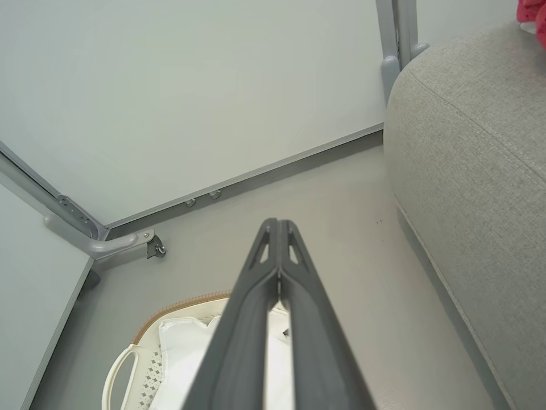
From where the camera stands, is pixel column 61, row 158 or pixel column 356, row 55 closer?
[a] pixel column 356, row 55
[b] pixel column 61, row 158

[a]

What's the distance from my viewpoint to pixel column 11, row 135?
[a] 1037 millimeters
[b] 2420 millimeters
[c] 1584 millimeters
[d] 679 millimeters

[d]

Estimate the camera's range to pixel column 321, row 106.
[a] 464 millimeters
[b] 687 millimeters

[b]

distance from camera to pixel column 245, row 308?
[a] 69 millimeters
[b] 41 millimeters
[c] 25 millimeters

[a]

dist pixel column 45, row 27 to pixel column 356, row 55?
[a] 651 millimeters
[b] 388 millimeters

[a]

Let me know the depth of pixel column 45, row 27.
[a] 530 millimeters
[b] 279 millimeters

[a]

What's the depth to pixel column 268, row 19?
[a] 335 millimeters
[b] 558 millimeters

[b]

